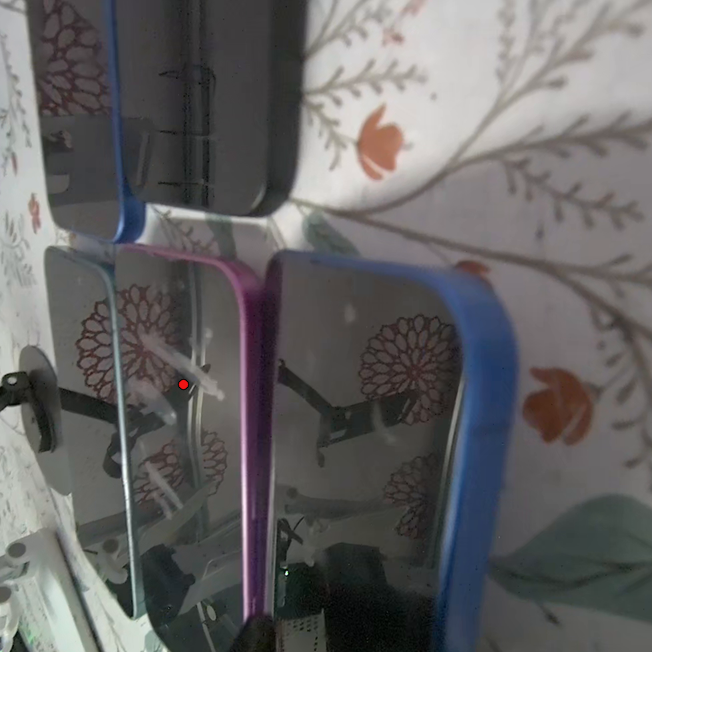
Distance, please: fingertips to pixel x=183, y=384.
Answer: about 7.9 cm
